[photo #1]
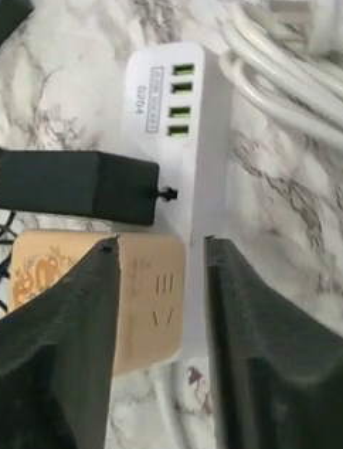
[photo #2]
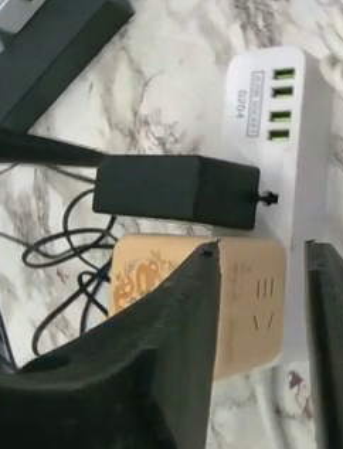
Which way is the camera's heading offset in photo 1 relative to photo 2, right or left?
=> right
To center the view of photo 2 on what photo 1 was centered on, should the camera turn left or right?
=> right
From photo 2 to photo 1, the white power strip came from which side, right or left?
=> right
